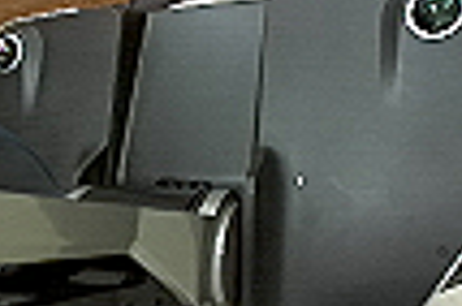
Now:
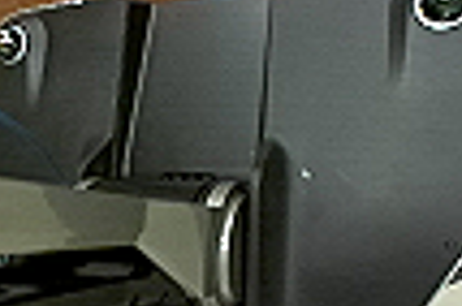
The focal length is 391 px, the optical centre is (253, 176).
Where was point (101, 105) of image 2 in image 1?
[97, 112]
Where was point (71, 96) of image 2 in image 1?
[67, 107]
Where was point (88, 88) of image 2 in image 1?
[84, 97]
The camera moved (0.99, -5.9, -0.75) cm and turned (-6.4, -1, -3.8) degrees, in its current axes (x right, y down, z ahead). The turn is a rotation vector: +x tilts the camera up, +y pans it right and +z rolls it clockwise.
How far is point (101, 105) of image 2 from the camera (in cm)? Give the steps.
Match in image 1: (97, 112)
Lens distortion: small
Without the rotation = (97, 112) rotated by (6.4, 1, 3.8) degrees = (107, 56)
Parallax in y = 56 - 105 = -49 px
Pixels from centre = 56 - 176 = -120 px
Depth = (focal length · move down - pixels from centre · move ahead) / parallax = (391 · (-5.9) - (-120) · (-0.75)) / (-49) = (-2306.9 - 90) / (-49) = -2396.9 / (-49) = 48.9 cm
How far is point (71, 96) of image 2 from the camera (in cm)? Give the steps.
Match in image 1: (67, 107)
Lens distortion: small
Without the rotation = (67, 107) rotated by (6.4, 1, 3.8) degrees = (77, 49)
Parallax in y = 49 - 96 = -47 px
Pixels from centre = 49 - 176 = -127 px
Depth = (focal length · move down - pixels from centre · move ahead) / parallax = (391 · (-5.9) - (-127) · (-0.75)) / (-47) = (-2306.9 - 95.25) / (-47) = -2402.15 / (-47) = 51.1 cm
